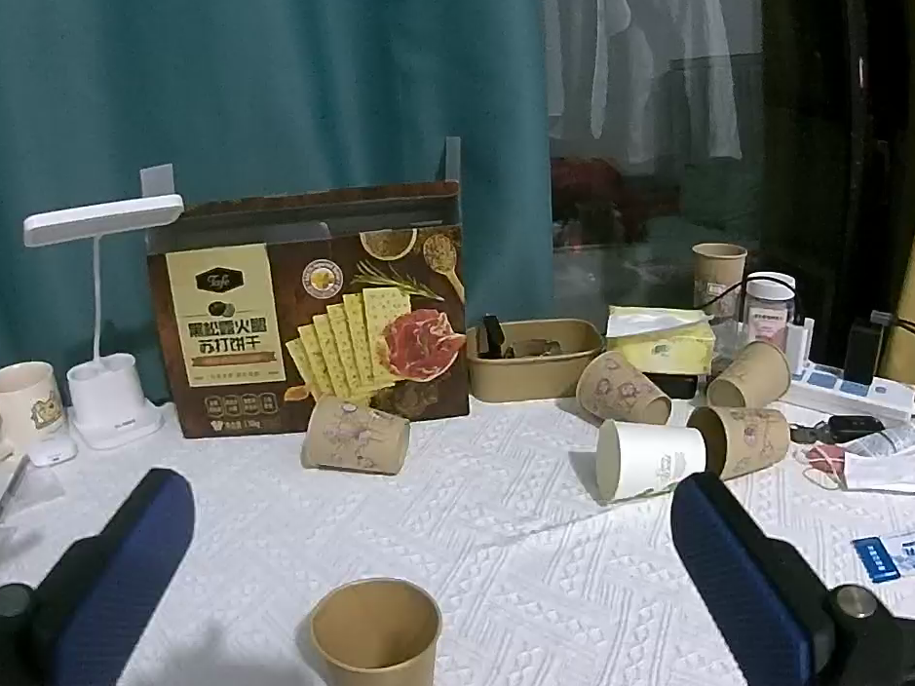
(1) Looking at this photo, what's the depth of the cracker box (millimetres)?
Solution: 614
(2) The printed cup at column 355, row 437 width (millimetres)?
Solution: 66
(3) Roughly how long would you say the printed cup at column 355, row 437 is (millimetres)?
Solution: 98
(4) The plain brown paper cup at column 377, row 654 is how far from the camera (millimetres)?
Solution: 322
